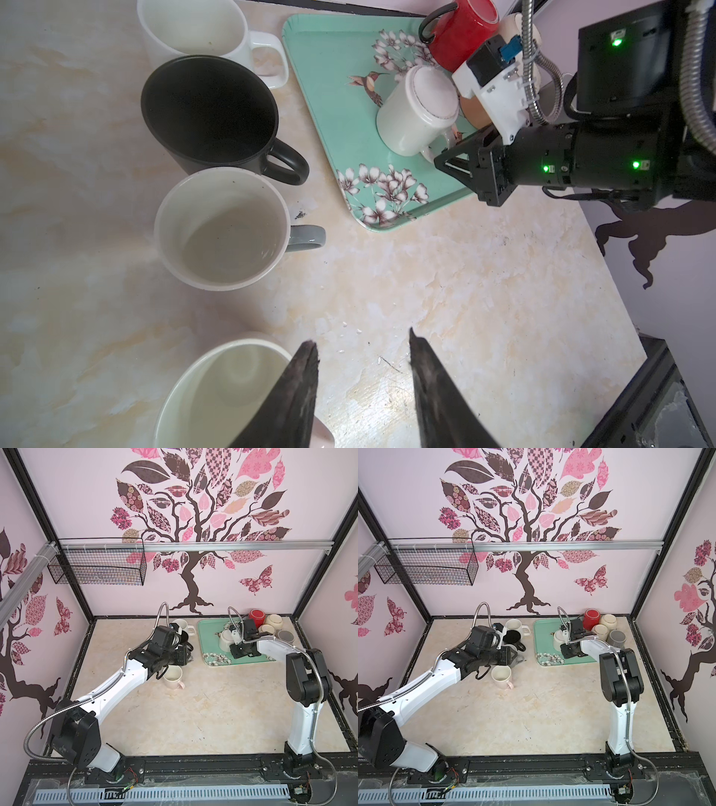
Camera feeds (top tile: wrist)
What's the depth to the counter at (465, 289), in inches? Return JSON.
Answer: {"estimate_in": 14.0}
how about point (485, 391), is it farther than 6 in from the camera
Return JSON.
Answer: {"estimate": true}
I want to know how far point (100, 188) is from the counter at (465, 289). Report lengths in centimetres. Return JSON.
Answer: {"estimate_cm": 42.6}
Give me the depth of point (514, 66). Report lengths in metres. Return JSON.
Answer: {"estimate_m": 0.243}
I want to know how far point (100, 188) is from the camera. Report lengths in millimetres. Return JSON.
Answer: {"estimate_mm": 228}
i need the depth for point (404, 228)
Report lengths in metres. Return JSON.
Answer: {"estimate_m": 0.343}
